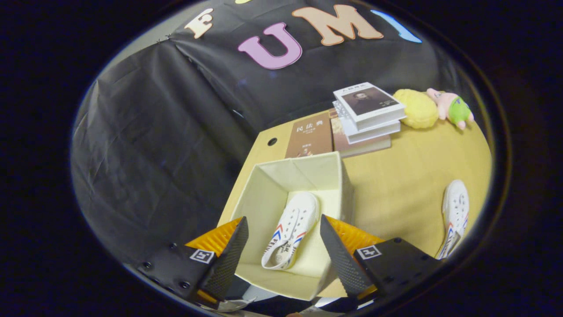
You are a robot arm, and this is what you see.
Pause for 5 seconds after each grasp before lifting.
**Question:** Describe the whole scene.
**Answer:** A fisheye view shows a light wooden table with an open cream box, a pair of white shoes, some books and a few soft-looking colourful items. Black sheeting hangs behind the table, with large colourful letters on it. Two dark gripper fingers with orange parts reach in from the bottom.

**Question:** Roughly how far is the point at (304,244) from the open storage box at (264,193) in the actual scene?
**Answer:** It's about 0.175 meters.

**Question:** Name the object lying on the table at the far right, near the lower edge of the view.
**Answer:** It is a white shoe with some coloured markings.

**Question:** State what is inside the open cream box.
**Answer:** A white shoe.

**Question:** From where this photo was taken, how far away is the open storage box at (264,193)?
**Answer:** Around 0.345 meters.

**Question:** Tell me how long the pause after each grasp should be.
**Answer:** 5 seconds.

